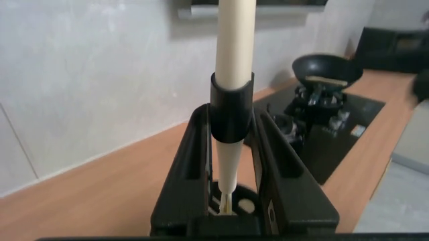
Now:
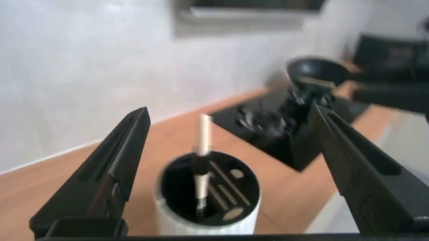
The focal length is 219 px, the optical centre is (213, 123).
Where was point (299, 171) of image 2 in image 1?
[322, 183]
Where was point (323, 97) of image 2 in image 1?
[333, 97]
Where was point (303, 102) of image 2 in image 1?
[313, 103]
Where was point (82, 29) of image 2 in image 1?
[65, 33]
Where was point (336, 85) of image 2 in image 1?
[348, 83]
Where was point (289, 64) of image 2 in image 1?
[295, 62]
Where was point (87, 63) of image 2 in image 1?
[74, 73]
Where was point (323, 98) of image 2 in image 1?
[333, 97]
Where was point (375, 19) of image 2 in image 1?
[379, 12]
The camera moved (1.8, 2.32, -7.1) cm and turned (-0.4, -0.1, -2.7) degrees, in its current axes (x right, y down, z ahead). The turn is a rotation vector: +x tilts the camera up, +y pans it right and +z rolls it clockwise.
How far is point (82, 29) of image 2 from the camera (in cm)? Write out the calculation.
In image 1: (65, 33)
Lens distortion: small
Without the rotation = (65, 33) rotated by (0.4, 0.1, 2.7) degrees = (70, 24)
Shift in x = 70 - 82 = -12 px
Pixels from centre = 70 - 213 = -143 px
Depth = (focal length * move right - pixels from centre * move ahead) / shift = (219 * 1.8 - (-143) * (-7.1)) / (-12) = (394.2 - 1015.3) / (-12) = -621.1 / (-12) = 51.8 cm
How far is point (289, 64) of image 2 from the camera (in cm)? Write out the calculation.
In image 1: (295, 62)
Lens distortion: small
Without the rotation = (295, 62) rotated by (0.4, 0.1, 2.7) degrees = (298, 64)
Shift in x = 298 - 289 = 9 px, too small to triangulate
Depth by eye ~ 103.4 cm
